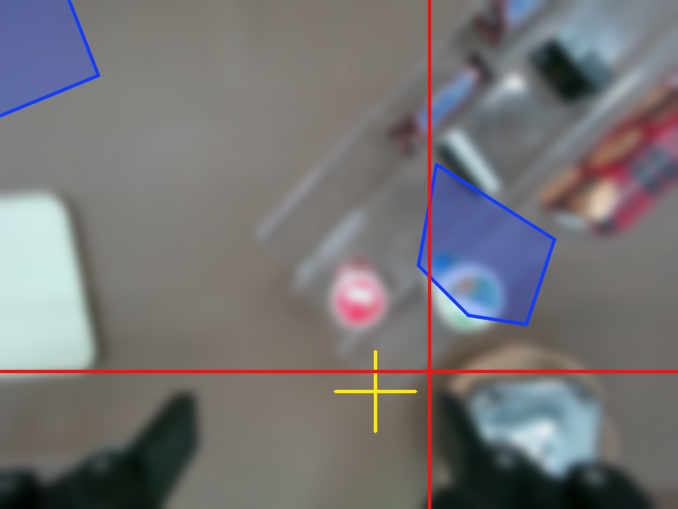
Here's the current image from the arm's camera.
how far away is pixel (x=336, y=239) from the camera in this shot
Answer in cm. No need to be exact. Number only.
57

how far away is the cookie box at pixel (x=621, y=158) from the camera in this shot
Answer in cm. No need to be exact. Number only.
34

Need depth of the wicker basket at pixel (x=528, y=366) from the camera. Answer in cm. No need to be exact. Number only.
56

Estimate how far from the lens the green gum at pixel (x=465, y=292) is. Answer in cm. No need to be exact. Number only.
35

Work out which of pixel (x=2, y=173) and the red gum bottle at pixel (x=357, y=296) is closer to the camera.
red gum bottle at pixel (x=357, y=296)

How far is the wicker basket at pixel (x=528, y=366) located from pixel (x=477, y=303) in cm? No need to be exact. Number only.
28

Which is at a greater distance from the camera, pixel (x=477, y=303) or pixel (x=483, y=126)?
pixel (x=483, y=126)

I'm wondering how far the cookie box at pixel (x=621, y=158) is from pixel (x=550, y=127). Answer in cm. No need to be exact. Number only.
20

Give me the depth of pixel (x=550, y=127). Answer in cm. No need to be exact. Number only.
52

